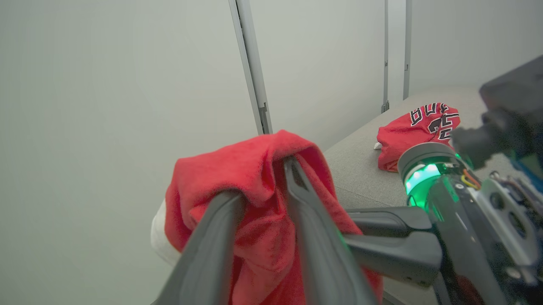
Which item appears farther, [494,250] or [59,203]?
[59,203]

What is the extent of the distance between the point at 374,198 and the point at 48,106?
68.6 centimetres

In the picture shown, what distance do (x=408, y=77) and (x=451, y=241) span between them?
1.541 m

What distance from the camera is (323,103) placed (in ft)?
3.298

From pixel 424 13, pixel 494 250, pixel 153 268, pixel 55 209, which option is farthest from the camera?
pixel 424 13

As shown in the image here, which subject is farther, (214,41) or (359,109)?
(359,109)

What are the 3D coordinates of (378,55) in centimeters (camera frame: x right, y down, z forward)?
(66.3, -56.2, 128.0)

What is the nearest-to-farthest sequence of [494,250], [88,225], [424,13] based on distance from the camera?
[494,250] → [88,225] → [424,13]

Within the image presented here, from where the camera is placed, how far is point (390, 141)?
45.1 cm

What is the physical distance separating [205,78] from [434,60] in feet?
4.258

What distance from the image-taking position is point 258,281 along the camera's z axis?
0.332ft

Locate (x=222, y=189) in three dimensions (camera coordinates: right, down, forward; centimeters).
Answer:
(-2.0, 1.8, 8.3)

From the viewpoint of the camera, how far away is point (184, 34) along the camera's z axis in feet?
1.763

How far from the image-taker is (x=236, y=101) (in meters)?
0.682

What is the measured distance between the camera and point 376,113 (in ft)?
4.700

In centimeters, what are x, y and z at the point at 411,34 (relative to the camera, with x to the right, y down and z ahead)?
(83.1, -65.9, 120.3)

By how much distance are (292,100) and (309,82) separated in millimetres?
125

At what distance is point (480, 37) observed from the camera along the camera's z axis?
96.2cm

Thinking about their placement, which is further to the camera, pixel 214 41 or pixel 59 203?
pixel 214 41

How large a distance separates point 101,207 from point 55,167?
0.417 feet

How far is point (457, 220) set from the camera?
0.093 m

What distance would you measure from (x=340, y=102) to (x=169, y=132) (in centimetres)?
86.4

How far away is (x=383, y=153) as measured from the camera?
18.06 inches
